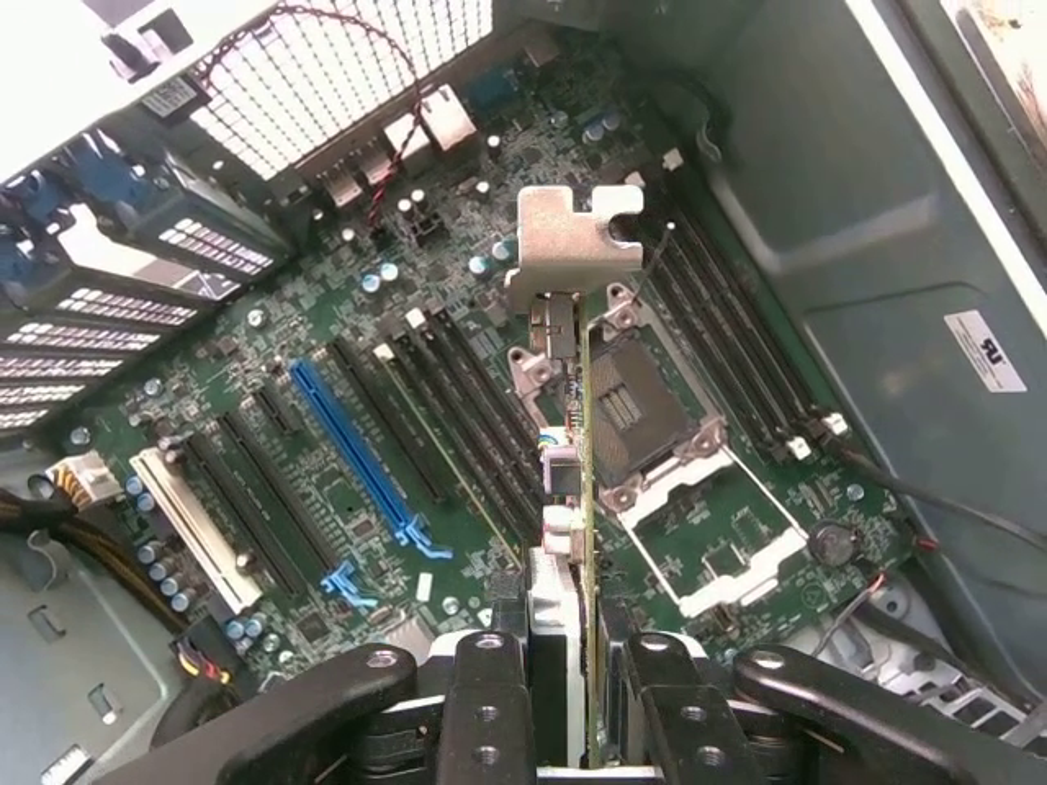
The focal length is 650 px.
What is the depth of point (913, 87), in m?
0.158
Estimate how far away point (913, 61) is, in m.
0.158
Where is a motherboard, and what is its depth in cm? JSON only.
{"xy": [344, 426], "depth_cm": 29.8}
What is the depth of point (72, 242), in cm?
19.4
